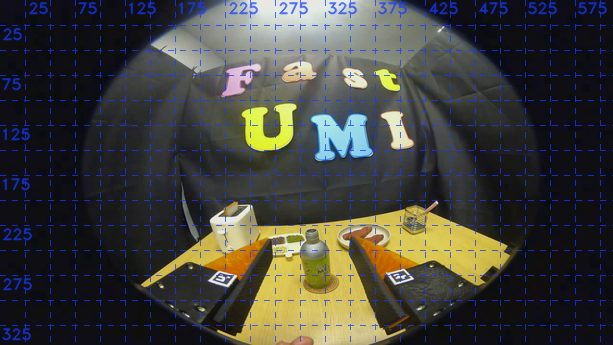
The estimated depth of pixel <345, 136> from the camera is 81.8 cm.
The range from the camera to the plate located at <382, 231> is 51.2 cm.
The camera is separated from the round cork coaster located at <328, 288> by 27.7 cm.
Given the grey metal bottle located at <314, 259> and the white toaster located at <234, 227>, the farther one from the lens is the white toaster.
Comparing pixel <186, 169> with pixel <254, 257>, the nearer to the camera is pixel <254, 257>.
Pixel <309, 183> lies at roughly 80.2 cm from the camera.
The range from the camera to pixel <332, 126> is 81.1 cm.
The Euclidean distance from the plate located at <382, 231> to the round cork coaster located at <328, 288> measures 33.4 cm.
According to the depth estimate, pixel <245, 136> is 76.4 cm from the camera.
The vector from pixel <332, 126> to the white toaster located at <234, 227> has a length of 72.7 cm.
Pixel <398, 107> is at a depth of 84.4 cm.
